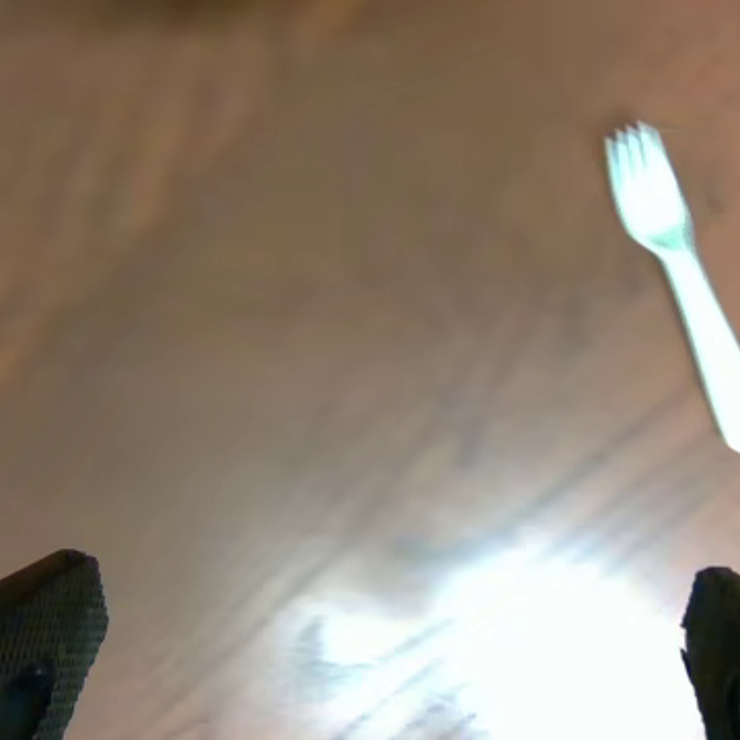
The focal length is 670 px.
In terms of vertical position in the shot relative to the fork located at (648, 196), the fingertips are further down.
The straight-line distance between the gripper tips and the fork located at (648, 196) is 26.2cm.
